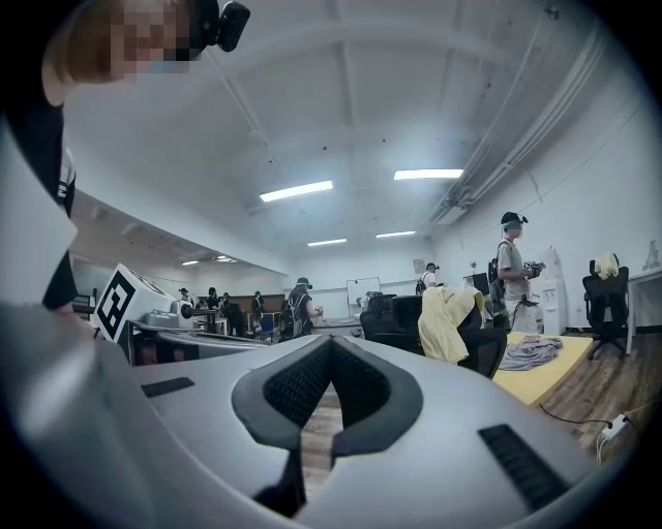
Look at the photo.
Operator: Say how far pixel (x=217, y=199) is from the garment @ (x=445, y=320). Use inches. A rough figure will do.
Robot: Close to 167 in.
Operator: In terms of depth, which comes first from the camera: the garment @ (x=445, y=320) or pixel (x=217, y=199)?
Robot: The garment @ (x=445, y=320) is closest.
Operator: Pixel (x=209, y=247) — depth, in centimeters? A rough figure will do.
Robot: Around 285 cm.
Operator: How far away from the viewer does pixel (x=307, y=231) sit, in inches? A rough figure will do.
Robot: It's roughly 221 in from the lens.
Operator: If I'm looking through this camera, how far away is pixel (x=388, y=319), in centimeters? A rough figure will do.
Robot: 154 cm or so.
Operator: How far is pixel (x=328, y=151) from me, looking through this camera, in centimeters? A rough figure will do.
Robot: I'd estimate 263 cm.
